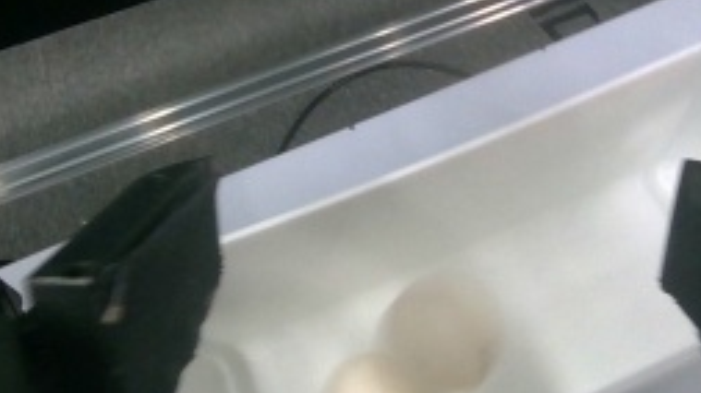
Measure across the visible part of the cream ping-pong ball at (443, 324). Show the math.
True size: about 5.1 cm
Edges: (407, 287), (489, 370)
Apparent size = sqrt((489 - 407)^2 + (370 - 287)^2) = 117 px
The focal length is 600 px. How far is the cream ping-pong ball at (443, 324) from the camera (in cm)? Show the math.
Depth = focal length * true size / apparent size = 600 * 5.1 / 117 = 26.2 cm
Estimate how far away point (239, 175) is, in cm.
33.1
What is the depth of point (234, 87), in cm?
120.4
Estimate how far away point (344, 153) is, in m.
0.333
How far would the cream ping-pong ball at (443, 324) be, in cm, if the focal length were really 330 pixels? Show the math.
Depth = focal length * true size / apparent size = 330 * 5.1 / 117 = 14.4 cm
